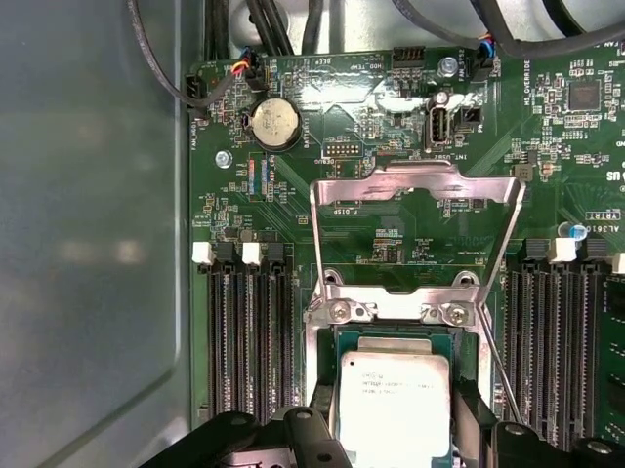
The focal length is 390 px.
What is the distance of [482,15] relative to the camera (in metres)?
0.12

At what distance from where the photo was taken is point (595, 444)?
3.63 inches

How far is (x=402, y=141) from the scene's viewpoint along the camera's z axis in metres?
0.16

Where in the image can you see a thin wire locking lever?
[504, 376]

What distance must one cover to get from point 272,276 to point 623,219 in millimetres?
141

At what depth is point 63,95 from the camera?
0.10 meters

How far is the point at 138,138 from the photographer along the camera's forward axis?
5.47 inches

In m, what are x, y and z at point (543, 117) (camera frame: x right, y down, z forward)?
(0.093, -0.049, 0.152)

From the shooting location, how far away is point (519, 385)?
0.503 feet

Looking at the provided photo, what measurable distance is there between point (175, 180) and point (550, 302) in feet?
0.53

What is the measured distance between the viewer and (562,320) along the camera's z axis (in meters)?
0.15

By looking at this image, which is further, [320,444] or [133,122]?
[133,122]

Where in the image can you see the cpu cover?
[415,175]

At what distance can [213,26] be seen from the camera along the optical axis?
184 millimetres

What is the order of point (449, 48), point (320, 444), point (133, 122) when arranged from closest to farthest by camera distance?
point (320, 444), point (133, 122), point (449, 48)

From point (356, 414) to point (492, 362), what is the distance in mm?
59

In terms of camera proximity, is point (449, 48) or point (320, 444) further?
point (449, 48)

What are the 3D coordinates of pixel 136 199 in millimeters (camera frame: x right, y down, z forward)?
(-62, -15, 138)

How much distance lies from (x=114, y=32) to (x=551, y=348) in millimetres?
195
